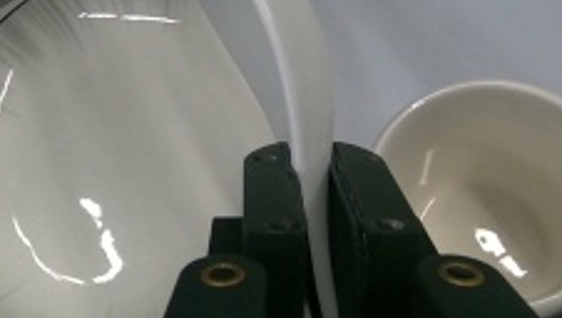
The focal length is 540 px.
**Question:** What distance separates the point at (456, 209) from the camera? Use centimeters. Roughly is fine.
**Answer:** Roughly 20 centimeters.

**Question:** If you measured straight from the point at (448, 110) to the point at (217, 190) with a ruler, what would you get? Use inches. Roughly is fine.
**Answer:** Approximately 4 inches.

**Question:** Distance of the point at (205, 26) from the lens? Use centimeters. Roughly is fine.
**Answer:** Its depth is about 24 centimeters.

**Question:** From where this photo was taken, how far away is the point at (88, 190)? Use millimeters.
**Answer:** The depth is 238 millimeters.

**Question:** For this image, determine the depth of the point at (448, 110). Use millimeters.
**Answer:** Roughly 151 millimeters from the viewpoint.

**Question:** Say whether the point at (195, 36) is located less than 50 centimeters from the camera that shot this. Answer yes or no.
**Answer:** yes

